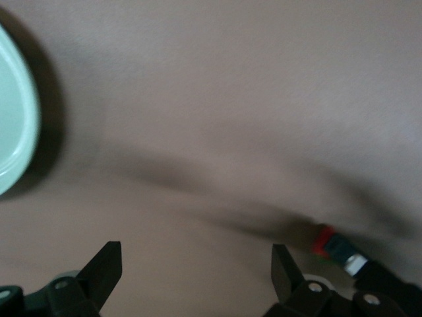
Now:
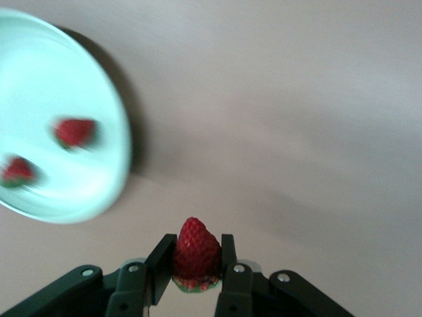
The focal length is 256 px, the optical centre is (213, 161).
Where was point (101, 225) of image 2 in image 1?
[21, 212]
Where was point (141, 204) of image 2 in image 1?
[64, 182]
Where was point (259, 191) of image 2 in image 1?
[185, 155]
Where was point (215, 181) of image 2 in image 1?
[139, 148]
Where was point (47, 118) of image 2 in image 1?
out of view
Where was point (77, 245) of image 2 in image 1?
out of view
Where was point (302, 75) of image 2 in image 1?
[212, 31]
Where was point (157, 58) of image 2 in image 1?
[66, 20]
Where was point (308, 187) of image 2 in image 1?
[232, 145]
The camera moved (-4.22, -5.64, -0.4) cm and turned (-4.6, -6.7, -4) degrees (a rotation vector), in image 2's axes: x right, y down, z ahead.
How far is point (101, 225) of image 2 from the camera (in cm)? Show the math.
In image 1: (21, 212)
Lens distortion: small
With the camera's turn undone = (21, 212) rotated by (4.6, 6.7, 4) degrees = (64, 177)
Parallax in y = 177 - 225 = -48 px
Pixels from centre = 177 - 161 = 16 px
Depth = (focal length × move down - pixels from centre × move ahead) / parallax = (256 × (-5.64) - 16 × (-0.4)) / (-48) = (-1443.84 - (-6.4)) / (-48) = -1437.44 / (-48) = 29.9 cm
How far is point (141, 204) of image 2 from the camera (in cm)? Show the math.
In image 1: (64, 182)
Lens distortion: small
With the camera's turn undone = (64, 182) rotated by (4.6, 6.7, 4) degrees = (102, 152)
Parallax in y = 152 - 204 = -52 px
Pixels from centre = 152 - 161 = -9 px
Depth = (focal length × move down - pixels from centre × move ahead) / parallax = (256 × (-5.64) - (-9) × (-0.4)) / (-52) = (-1443.84 - 3.6) / (-52) = -1447.44 / (-52) = 27.8 cm
